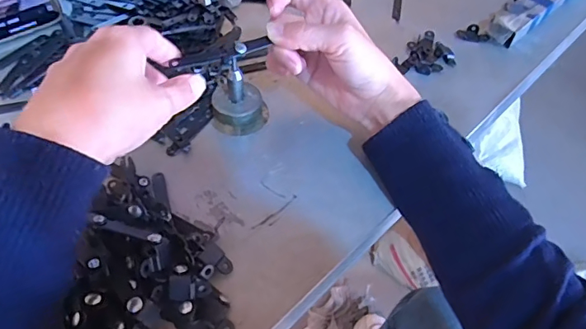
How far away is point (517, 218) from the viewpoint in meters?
0.312

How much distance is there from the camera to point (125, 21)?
17.93 inches

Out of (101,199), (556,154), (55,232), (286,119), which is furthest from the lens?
(556,154)

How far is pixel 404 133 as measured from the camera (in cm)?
33.3

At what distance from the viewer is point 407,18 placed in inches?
19.38

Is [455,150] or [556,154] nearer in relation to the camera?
[455,150]

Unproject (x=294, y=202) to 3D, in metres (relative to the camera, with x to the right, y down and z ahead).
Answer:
(0.001, 0.028, 0.349)

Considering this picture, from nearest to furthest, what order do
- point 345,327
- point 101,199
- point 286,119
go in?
point 101,199 → point 286,119 → point 345,327

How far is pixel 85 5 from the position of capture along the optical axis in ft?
1.534

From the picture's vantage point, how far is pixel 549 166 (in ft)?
5.619

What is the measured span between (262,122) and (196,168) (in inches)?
2.70

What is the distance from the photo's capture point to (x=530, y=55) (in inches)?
18.44

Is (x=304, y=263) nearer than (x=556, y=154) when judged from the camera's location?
Yes

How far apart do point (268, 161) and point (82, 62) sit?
17.1cm

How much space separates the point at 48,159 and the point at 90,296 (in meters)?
0.102

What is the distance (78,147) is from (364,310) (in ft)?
2.945

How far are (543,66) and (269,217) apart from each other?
344 mm

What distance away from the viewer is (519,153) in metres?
1.400

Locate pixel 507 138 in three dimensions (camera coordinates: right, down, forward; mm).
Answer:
(639, -76, 1372)

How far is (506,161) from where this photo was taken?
1381 millimetres

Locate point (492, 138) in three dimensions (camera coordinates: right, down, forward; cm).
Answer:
(59.1, -7.8, 136.8)

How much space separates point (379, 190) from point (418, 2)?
262 millimetres

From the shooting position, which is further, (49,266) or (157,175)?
(157,175)
